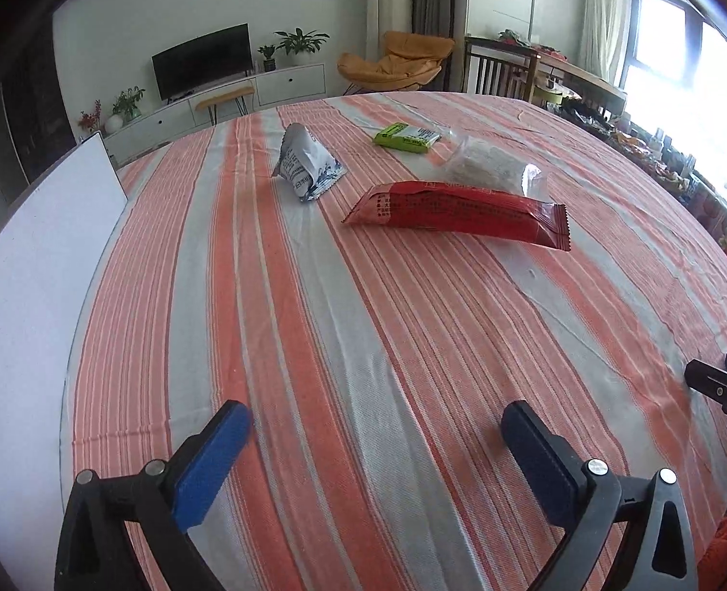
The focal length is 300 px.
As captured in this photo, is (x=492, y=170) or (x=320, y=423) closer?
(x=320, y=423)

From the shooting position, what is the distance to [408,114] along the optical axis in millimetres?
363

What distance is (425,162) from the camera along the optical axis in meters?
0.25

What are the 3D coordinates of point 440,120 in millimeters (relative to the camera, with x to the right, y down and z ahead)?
(102, -241, 347)

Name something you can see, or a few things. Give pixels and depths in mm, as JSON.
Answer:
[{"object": "small white-and-blue pouch", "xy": [306, 164], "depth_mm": 200}, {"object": "green packet", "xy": [407, 136], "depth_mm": 261}, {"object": "red snack packet", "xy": [460, 214], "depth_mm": 158}]

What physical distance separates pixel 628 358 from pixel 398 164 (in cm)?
23.3

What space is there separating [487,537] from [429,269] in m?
0.13

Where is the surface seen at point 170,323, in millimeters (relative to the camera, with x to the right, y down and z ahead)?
(-110, 14, 143)

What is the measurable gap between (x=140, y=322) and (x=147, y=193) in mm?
214

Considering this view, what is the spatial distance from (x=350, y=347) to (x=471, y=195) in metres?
0.11

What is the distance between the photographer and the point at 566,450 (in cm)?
6.5

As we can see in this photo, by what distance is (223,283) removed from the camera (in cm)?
16.1

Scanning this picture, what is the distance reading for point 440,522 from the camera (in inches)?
3.19

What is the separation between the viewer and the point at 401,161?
0.829 feet

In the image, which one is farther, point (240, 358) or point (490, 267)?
point (490, 267)

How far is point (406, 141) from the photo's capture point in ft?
0.85

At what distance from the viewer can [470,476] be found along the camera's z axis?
9.2 centimetres

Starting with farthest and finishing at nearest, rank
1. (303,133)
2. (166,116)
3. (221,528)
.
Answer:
(166,116), (303,133), (221,528)
